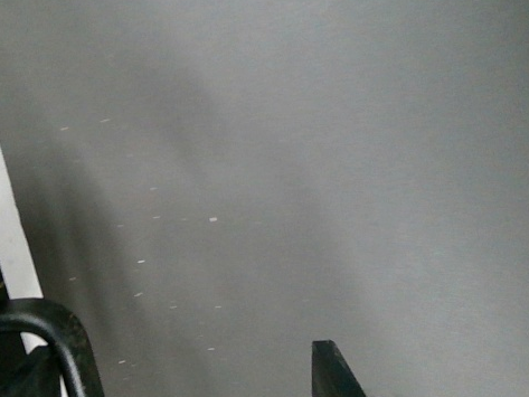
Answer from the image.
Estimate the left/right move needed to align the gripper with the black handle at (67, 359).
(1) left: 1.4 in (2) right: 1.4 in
1
